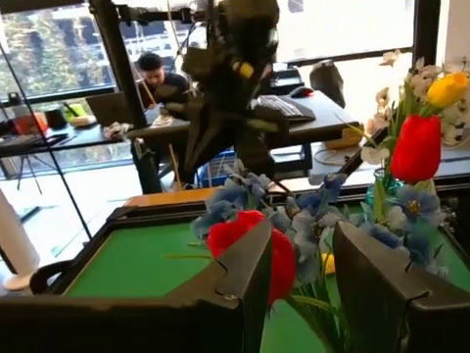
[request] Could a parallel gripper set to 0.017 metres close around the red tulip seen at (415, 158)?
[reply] no
